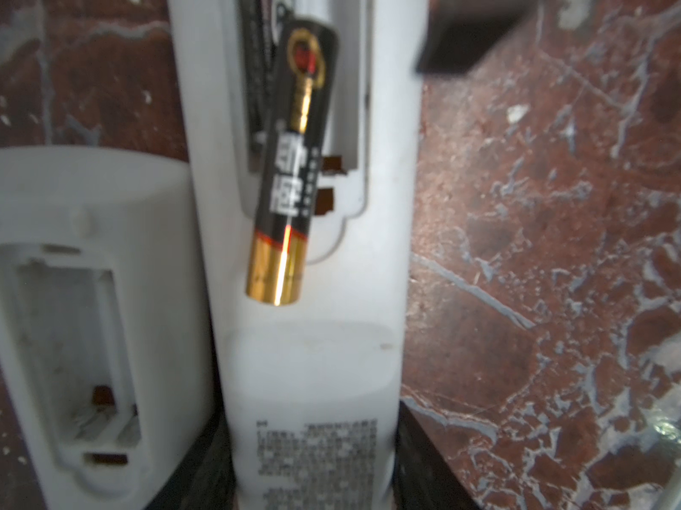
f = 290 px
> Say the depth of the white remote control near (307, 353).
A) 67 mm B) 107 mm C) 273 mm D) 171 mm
A
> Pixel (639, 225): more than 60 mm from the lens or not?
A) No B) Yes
B
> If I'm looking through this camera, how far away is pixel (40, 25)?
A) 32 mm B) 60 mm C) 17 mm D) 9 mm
B
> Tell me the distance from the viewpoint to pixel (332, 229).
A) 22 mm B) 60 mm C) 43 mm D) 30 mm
B
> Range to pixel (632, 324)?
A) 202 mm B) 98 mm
B
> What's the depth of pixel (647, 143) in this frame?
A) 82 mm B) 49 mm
A
